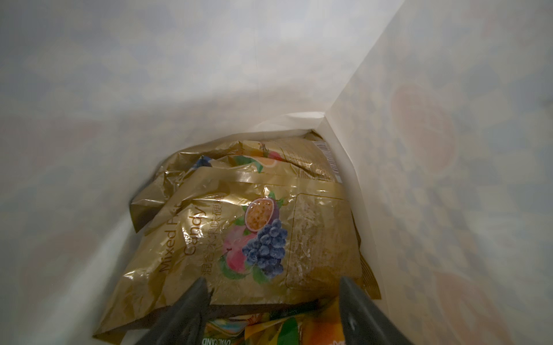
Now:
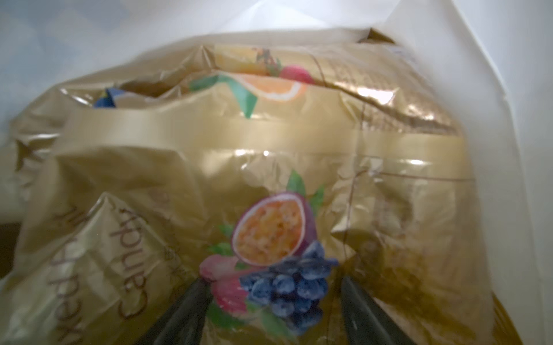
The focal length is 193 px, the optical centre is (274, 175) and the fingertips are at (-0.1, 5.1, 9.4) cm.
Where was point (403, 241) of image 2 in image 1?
[315, 221]
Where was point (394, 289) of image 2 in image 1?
[312, 245]
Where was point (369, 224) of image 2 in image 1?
[301, 214]
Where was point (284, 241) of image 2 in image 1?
[265, 215]
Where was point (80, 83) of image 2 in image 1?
[187, 150]
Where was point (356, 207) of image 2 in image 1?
[296, 207]
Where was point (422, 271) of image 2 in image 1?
[324, 236]
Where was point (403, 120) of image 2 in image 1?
[313, 174]
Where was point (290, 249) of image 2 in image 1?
[267, 220]
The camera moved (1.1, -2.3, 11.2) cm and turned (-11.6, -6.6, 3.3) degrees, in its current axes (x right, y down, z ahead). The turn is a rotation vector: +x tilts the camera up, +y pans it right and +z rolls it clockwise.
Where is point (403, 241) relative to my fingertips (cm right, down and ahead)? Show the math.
In image 1: (315, 221)
Lens distortion: small
With the camera's turn undone = (315, 221) rotated by (11.6, 6.6, -3.3) degrees = (339, 179)
Disparity in x = 339 - 403 = -64 px
Pixels from centre = 339 - 274 = 65 px
Depth = (focal length * move right - pixels from centre * move ahead) / disparity = (193 * 1.1 - 65 * 11.2) / (-64) = (212.3 - 728) / (-64) = -515.7 / (-64) = 8.1 cm
Right of the camera: about 5.4 cm
Down from the camera: about 2.6 cm
From the fingertips = (right, down, depth) - fingertips = (5.4, 2.6, 8.1) - (-0.1, 5.1, 9.4) = (5.5, -2.5, -1.3) cm
Between the fingers? no
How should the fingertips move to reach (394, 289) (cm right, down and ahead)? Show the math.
In image 1: (312, 245)
Lens distortion: small
With the camera's turn undone = (312, 245) rotated by (11.6, 6.6, -3.3) degrees = (336, 202)
Disparity in y = 202 - 289 = -87 px
Pixels from centre = 202 - 175 = 27 px
Depth = (focal length * move down - pixels from centre * move ahead) / disparity = (193 * (-2.3) - 27 * 11.2) / (-87) = (-443.9 - 302.4) / (-87) = -746.3 / (-87) = 8.6 cm
Right of the camera: about 5.3 cm
Down from the camera: about 4.7 cm
From the fingertips = (right, down, depth) - fingertips = (5.3, 4.7, 8.6) - (-0.1, 5.1, 9.4) = (5.4, -0.4, -0.8) cm
Between the fingers? no
